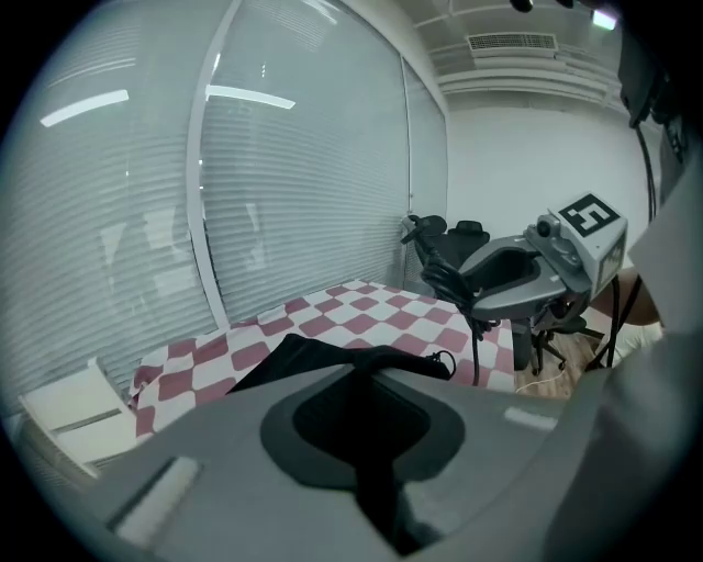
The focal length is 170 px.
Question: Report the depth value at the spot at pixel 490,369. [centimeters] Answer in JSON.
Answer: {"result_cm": 24.4}

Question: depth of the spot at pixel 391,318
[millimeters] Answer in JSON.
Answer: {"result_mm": 440}

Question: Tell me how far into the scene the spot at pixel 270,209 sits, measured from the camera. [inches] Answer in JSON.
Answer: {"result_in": 17.0}

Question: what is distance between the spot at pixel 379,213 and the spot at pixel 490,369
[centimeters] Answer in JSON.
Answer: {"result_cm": 77.8}

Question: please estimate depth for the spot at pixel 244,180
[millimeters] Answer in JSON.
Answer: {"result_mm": 352}

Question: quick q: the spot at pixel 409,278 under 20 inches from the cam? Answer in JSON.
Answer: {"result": false}

